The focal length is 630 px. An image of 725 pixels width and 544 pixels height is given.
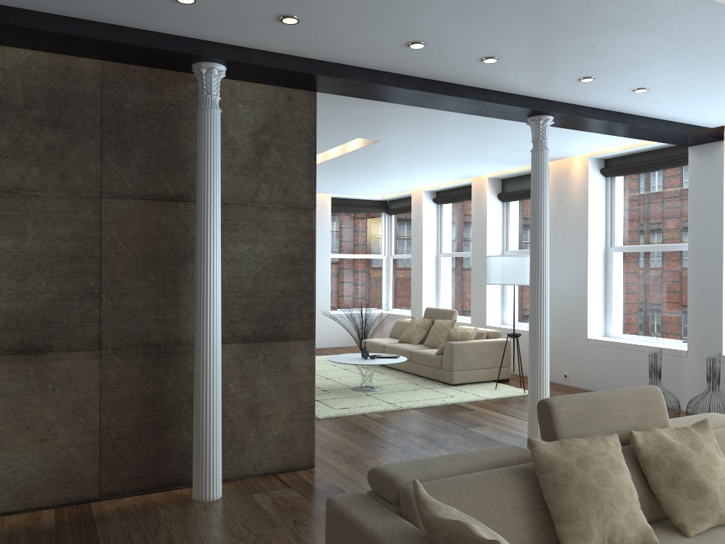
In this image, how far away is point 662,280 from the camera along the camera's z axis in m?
7.49

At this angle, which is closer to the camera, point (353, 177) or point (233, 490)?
point (233, 490)

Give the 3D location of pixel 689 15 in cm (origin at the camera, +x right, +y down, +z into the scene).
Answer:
(187, -146, 358)

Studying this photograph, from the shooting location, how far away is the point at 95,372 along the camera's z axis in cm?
412

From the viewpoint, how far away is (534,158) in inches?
219

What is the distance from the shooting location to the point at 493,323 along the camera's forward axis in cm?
995

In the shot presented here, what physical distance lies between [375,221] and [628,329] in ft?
20.9

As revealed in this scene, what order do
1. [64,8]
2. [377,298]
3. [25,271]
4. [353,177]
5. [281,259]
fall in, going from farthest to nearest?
[377,298] > [353,177] > [281,259] > [25,271] > [64,8]

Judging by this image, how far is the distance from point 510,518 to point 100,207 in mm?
3155

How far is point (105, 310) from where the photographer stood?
4.15 meters

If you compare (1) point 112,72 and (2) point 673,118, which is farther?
(2) point 673,118

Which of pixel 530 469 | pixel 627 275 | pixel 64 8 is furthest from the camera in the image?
pixel 627 275

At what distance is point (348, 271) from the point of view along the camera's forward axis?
42.3 ft

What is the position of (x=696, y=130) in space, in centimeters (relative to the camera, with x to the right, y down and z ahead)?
(334, -141, 628)

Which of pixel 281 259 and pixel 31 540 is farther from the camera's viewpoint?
pixel 281 259

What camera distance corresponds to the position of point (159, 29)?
383cm

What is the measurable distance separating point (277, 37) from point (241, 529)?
9.88 feet

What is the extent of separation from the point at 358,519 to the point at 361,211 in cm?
1073

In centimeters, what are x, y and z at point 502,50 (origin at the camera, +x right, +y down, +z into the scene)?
(93, -147, 417)

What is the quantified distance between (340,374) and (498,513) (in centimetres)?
668

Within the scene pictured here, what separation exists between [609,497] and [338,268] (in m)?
10.4

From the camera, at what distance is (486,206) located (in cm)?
991

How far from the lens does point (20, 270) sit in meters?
3.92
